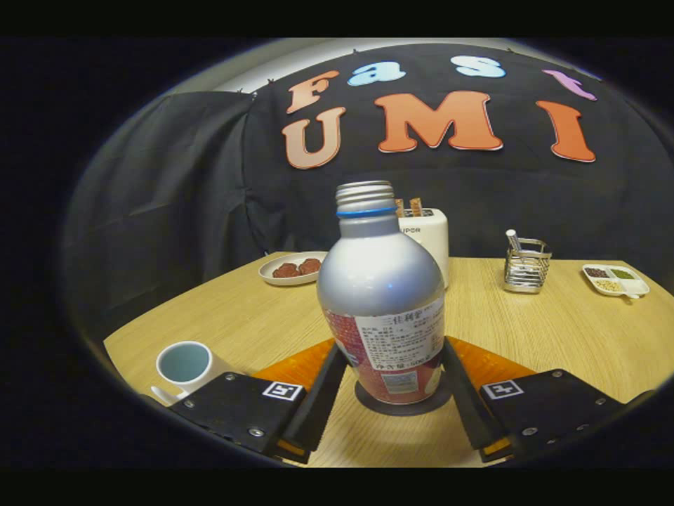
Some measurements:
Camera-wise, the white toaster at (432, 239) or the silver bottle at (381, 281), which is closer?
The silver bottle
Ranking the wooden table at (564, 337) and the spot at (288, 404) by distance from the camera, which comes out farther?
The wooden table at (564, 337)
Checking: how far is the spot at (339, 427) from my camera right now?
16.2 cm
